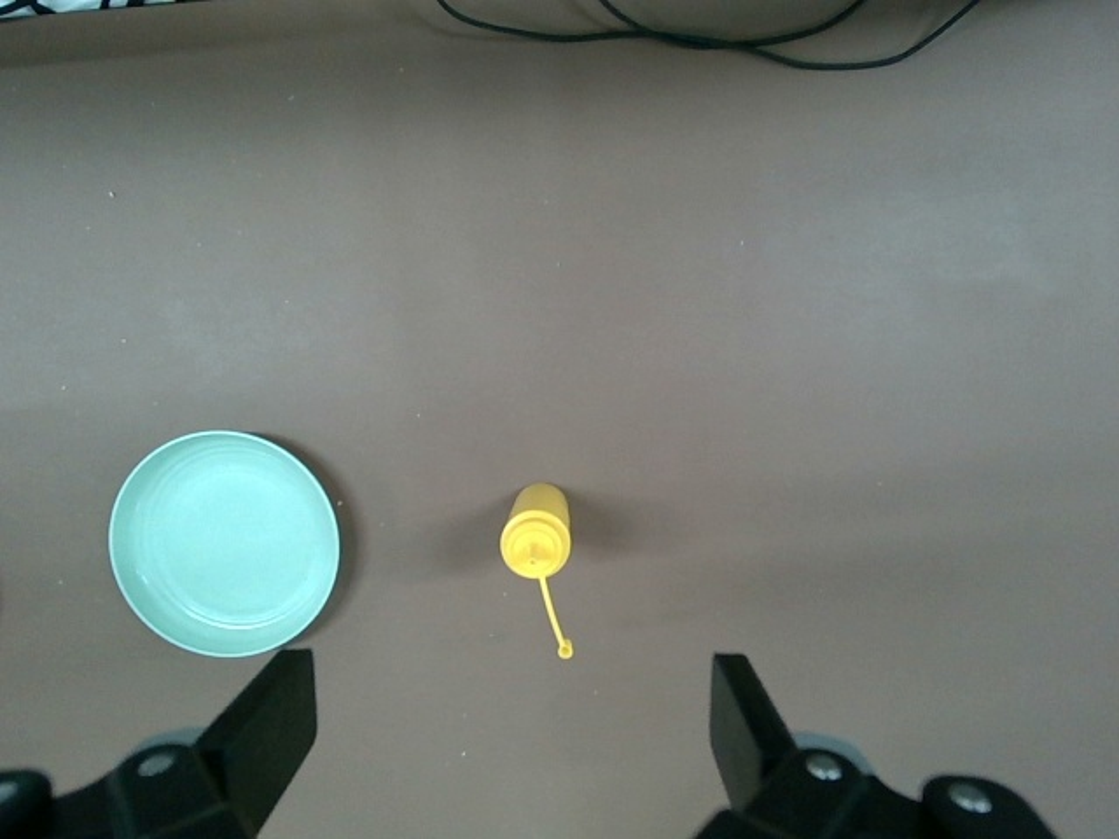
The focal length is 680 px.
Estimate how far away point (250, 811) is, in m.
0.12
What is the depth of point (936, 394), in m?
0.59
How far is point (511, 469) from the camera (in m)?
0.60
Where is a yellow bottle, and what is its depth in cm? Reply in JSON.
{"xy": [537, 528], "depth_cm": 45.1}
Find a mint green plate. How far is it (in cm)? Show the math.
Position in the image: (222, 528)
Edge pixels: (109, 544), (338, 544)
Size in the image = 338 - 109 = 229 px
Real size ≈ 19.7 cm
Depth = focal length * real size / size in the image = 680 * 19.7 / 229 = 58.5 cm
